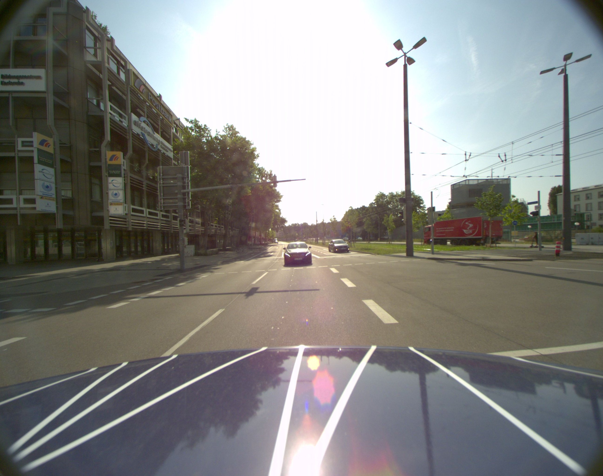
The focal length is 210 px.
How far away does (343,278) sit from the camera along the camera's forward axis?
895 centimetres

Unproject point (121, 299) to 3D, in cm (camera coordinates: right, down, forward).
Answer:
(-613, 199, 715)

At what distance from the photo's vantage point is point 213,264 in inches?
678

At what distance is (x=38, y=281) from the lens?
35.0ft

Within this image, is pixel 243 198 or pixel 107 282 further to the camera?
pixel 243 198

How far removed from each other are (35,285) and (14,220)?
1152 cm

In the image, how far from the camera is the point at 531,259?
11.6m

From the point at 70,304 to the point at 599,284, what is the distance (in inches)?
631

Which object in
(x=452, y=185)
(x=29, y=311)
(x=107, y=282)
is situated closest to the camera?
(x=29, y=311)

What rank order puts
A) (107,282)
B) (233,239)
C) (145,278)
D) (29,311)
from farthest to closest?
(233,239)
(145,278)
(107,282)
(29,311)

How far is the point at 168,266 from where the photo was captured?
16.4 meters

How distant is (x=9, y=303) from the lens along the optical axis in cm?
711

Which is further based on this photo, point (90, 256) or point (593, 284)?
point (90, 256)

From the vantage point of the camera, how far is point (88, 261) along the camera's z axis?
20165 mm

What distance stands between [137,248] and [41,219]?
11060 millimetres

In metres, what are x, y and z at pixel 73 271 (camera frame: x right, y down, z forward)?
(-15.11, 2.02, 13.95)

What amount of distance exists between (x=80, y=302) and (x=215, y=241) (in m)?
43.9

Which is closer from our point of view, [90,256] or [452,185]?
[90,256]

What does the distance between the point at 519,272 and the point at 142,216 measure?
28.1 metres

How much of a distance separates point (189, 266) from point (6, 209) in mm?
13914

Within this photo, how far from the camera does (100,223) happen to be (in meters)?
17.6

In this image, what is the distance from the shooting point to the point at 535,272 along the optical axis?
26.3 ft

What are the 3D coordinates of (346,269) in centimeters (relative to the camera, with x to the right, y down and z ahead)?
(227, 155, 1111)
